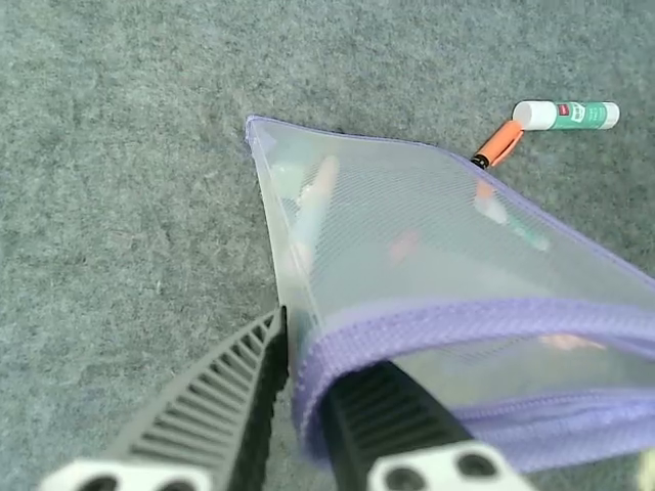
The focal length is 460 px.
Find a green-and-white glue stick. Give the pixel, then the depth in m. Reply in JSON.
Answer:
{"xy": [565, 115], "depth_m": 0.327}

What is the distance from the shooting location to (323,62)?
29.6 centimetres

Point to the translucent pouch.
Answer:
[409,247]

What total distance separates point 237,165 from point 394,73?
0.412ft

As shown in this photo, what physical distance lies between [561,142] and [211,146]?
25.7 centimetres

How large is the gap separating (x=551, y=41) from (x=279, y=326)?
1.132 feet

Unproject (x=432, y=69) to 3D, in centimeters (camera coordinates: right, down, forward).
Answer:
(7.4, -12.2, 32.1)

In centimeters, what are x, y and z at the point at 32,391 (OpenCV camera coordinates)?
(-14.7, 7.3, 23.2)

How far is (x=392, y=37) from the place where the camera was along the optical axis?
1.028 ft

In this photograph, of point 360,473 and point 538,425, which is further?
point 538,425

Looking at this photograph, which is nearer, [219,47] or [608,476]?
[219,47]

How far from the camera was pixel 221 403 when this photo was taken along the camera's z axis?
0.312 feet

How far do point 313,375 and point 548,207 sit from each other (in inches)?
11.55

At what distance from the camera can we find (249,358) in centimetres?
11.0

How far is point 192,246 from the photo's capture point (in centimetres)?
26.1

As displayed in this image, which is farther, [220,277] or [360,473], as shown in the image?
[220,277]

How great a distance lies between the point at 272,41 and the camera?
11.32 inches

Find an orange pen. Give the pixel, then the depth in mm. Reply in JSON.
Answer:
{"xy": [498, 143], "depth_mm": 319}

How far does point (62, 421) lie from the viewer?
0.769ft

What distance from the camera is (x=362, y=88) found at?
30.3 centimetres
